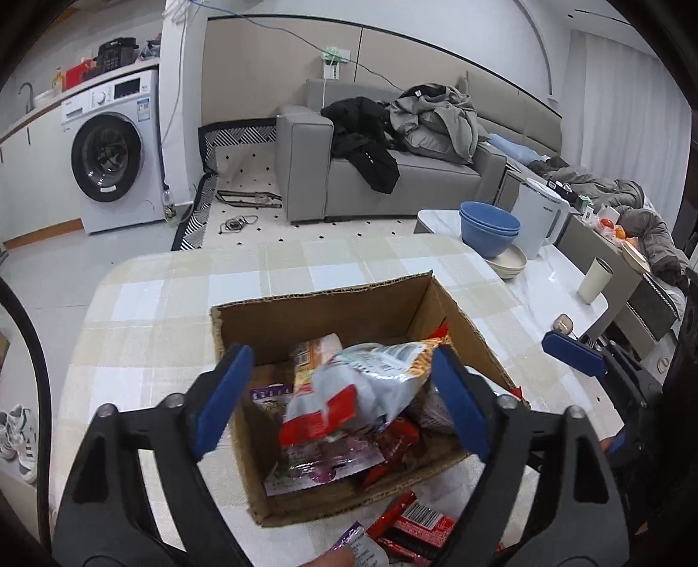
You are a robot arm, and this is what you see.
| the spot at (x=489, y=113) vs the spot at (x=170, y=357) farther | the spot at (x=489, y=113) |
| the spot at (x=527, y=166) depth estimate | 2.10 m |
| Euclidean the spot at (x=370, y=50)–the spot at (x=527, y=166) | 1.87 m |
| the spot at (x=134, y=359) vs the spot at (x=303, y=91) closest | the spot at (x=134, y=359) |
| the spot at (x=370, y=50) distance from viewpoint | 1.67 m |
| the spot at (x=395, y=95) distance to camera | 1.91 m |
